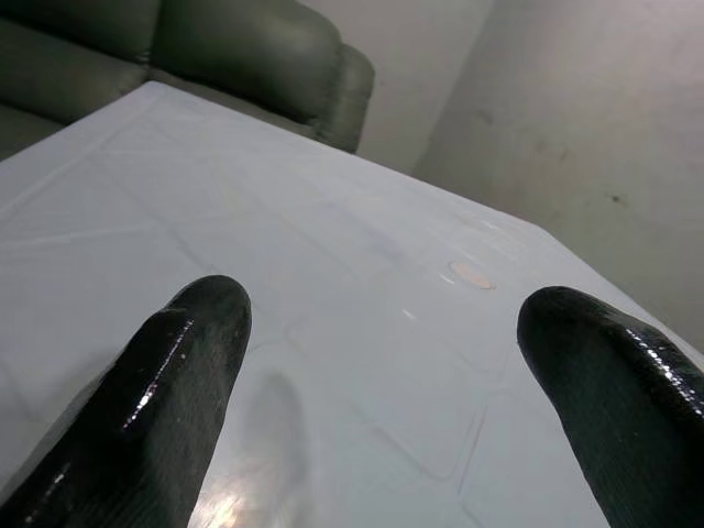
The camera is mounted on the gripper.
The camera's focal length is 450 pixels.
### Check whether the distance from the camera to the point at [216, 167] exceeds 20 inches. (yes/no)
no

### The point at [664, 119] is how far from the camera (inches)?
about 36.3 inches

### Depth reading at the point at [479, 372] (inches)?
about 11.4 inches

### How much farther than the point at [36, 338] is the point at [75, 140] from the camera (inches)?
about 7.1 inches

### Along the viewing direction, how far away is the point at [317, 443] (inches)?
about 7.2 inches

